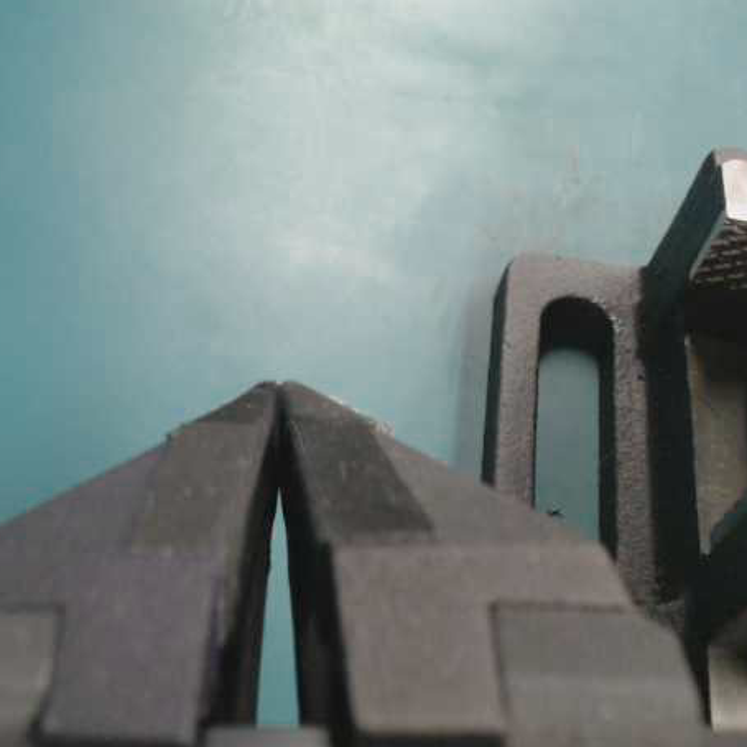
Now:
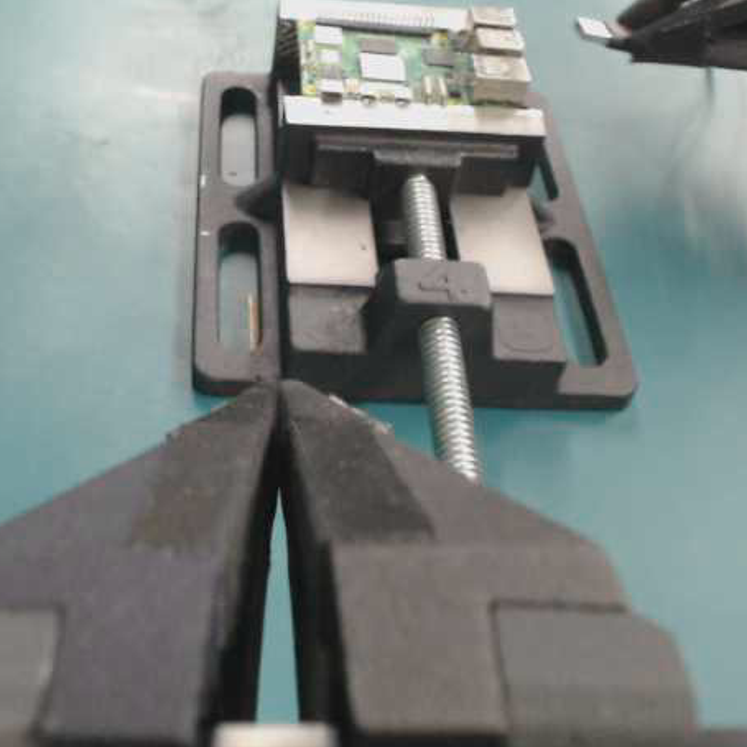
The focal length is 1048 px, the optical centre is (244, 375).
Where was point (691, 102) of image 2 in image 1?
out of view
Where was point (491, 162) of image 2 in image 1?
out of view
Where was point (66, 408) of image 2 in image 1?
out of view
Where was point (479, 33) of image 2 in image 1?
out of view
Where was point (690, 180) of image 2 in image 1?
out of view
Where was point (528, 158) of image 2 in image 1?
out of view
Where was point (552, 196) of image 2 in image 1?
out of view
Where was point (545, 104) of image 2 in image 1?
out of view
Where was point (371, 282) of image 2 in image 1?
out of view
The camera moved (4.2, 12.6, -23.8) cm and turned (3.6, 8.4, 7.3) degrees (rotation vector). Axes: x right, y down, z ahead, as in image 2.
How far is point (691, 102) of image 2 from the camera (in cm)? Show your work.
In image 1: out of view, so can't triangulate
Estimated depth ≈ 53.5 cm
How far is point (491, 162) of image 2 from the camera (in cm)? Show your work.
In image 1: out of view, so can't triangulate
Estimated depth ≈ 40.6 cm
